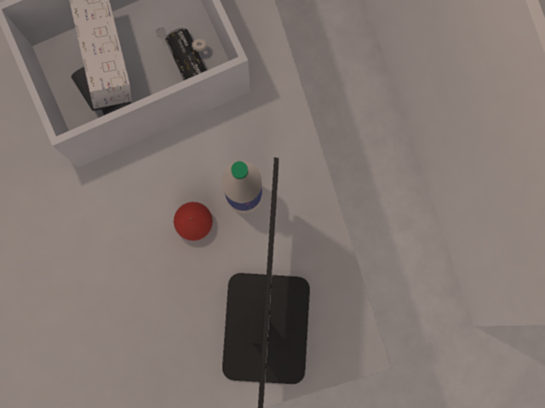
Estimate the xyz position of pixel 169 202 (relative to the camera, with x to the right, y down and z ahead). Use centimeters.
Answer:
(-21.8, -0.3, 180.9)

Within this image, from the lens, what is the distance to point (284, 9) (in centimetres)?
257.8

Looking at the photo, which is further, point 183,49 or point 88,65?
point 183,49

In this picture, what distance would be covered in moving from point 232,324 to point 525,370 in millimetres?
1062

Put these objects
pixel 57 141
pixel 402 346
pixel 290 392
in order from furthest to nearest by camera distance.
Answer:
pixel 402 346, pixel 290 392, pixel 57 141

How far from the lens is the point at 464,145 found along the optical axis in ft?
6.588

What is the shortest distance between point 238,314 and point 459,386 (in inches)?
36.58

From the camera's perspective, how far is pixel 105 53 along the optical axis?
164.2cm

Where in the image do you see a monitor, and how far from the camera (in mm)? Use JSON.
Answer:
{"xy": [281, 322], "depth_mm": 1764}

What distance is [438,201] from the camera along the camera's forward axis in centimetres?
242.6

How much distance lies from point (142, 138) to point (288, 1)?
0.948 metres

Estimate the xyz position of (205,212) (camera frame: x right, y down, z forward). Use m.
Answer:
(-0.136, 0.018, 1.744)

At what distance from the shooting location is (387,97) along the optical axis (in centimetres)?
254.0

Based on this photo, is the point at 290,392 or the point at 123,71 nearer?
the point at 123,71

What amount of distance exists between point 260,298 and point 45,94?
59.8 cm

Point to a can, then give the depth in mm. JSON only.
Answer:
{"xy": [185, 53], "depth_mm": 1798}

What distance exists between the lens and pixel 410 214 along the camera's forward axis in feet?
8.169

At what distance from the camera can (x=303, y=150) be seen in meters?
1.827

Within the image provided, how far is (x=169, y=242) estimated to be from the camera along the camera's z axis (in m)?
1.797
